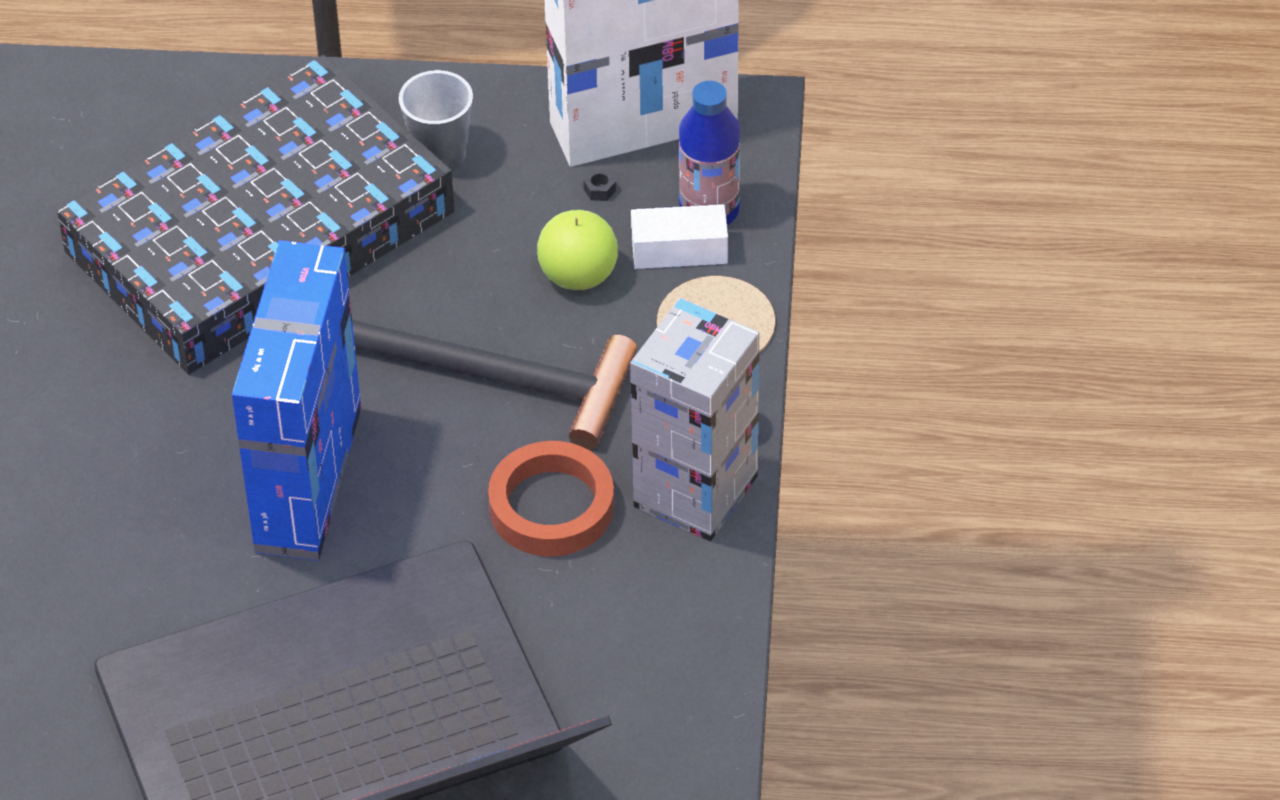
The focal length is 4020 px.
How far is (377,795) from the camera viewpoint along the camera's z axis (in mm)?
2997

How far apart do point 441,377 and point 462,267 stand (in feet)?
0.42

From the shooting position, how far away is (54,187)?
364.4cm

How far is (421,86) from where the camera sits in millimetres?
3628

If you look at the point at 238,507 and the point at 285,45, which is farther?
the point at 285,45

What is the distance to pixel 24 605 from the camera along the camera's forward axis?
10.967 ft

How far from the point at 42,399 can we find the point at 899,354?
136.0 cm

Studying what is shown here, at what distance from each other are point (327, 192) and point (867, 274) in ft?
4.00

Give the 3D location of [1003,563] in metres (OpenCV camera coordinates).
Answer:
(0.396, 0.178, 4.382)

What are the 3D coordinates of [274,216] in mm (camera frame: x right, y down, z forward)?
(-322, -162, 3541)

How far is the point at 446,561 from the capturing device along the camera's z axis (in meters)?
3.35

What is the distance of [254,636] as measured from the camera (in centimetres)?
330.4

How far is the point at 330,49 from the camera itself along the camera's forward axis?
467.5 cm

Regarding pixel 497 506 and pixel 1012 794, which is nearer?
pixel 497 506

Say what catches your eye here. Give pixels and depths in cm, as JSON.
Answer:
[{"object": "box", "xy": [297, 400], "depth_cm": 320.8}]

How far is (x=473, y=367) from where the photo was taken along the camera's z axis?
3475mm

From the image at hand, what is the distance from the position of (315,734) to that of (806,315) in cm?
149.1

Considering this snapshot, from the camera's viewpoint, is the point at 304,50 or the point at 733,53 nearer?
the point at 733,53
